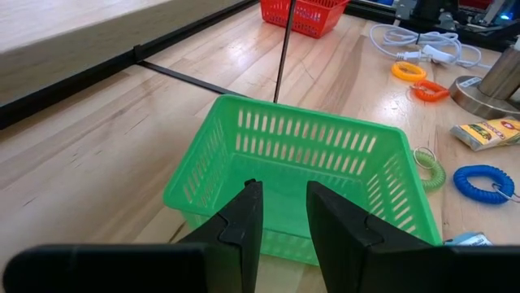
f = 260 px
**If the robot was trying to centre the yellow printed packet at x=486, y=134, did its aim overshoot to the right?**
no

**Which image half, left or right, should the arm drop a lid in so it shares a side with the yellow printed packet at x=486, y=134?**
right

**Which half, bottom or top, does the blue coil occupy after the frame is given a three-quarter turn anticlockwise?**
bottom

**Seen from the wrist camera, if the arm fetches the blue coil and brings it back to the gripper's starting point, is the trip out a move to the left?**
no

